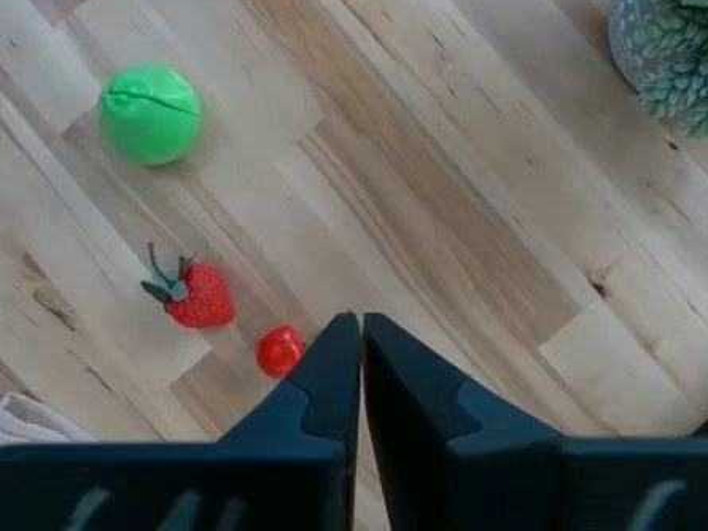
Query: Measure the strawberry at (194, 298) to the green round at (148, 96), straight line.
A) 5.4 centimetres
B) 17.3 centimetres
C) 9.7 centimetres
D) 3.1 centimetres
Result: C
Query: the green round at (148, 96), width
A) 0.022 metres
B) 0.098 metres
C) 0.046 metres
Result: C
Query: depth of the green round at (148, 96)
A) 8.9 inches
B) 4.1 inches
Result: A
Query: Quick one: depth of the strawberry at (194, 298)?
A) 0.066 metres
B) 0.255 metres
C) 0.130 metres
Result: B
